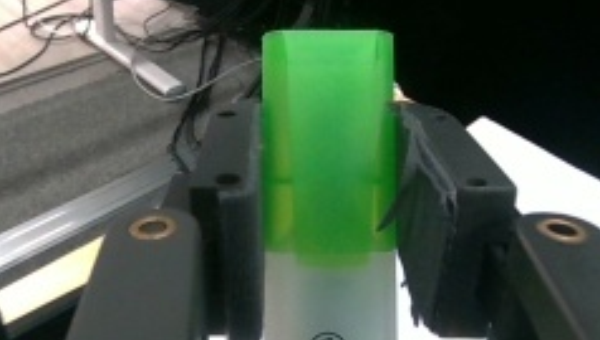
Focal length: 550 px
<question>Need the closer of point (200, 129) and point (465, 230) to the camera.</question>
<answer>Point (465, 230)</answer>
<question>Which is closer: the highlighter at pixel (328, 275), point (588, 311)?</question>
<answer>Point (588, 311)</answer>
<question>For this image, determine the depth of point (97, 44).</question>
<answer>180.0 cm</answer>
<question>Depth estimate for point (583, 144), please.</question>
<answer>112.8 cm</answer>
